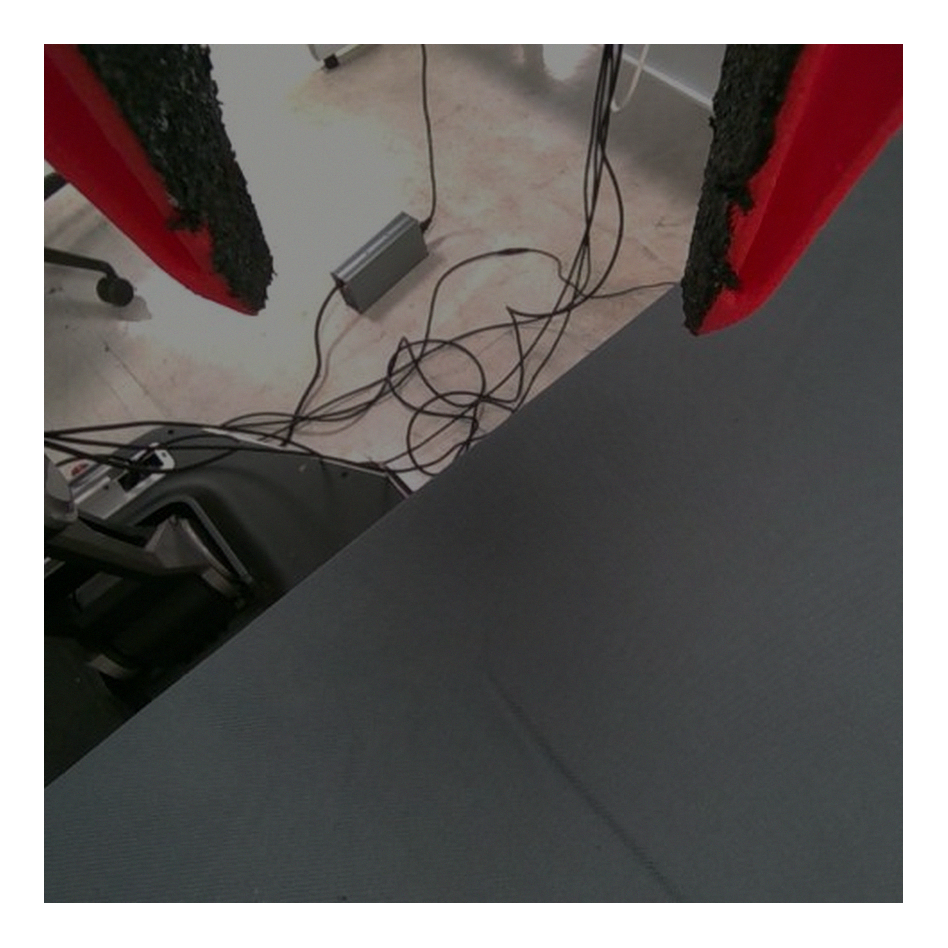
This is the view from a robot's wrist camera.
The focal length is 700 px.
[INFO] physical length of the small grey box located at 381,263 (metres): 0.23
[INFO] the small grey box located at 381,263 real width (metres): 0.10
